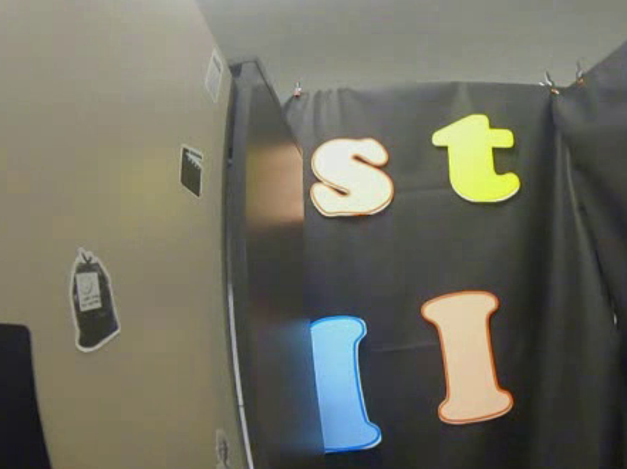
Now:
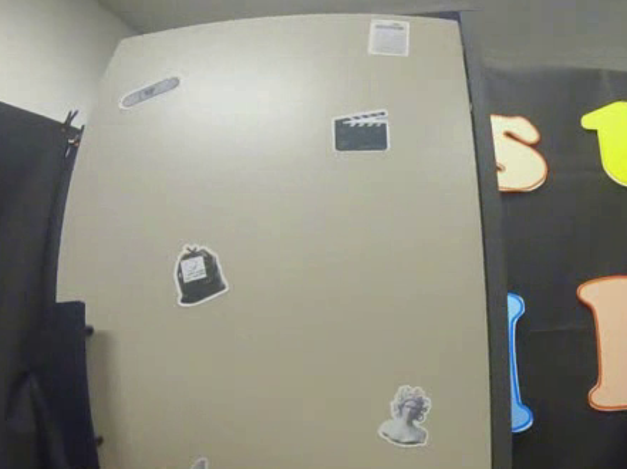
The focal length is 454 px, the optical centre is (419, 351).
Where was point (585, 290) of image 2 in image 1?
[429, 308]
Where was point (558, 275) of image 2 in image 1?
[401, 295]
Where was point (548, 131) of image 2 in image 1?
[396, 151]
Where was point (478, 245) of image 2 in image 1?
[228, 299]
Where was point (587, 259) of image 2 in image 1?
[432, 277]
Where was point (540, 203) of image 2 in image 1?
[385, 225]
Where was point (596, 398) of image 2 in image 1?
[446, 412]
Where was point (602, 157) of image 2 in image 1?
[450, 173]
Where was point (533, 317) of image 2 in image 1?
[377, 338]
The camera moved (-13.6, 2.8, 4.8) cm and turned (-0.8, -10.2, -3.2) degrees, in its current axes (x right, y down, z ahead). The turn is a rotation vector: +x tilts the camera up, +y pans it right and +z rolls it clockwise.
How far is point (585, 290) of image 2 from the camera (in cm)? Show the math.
Same point in image 1: (429, 308)
Lens distortion: too large to triangulate
Depth by eye ≈ 83.0 cm
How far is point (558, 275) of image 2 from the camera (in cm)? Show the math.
Same point in image 1: (401, 295)
Lens distortion: too large to triangulate
Depth by eye ≈ 83.6 cm
